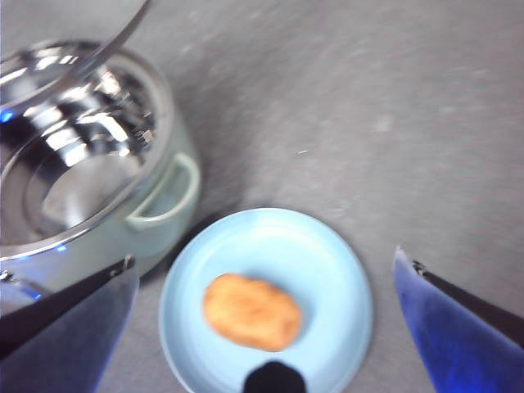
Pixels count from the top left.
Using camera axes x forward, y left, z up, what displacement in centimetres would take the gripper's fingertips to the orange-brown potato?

18.3, 1.7, -7.4

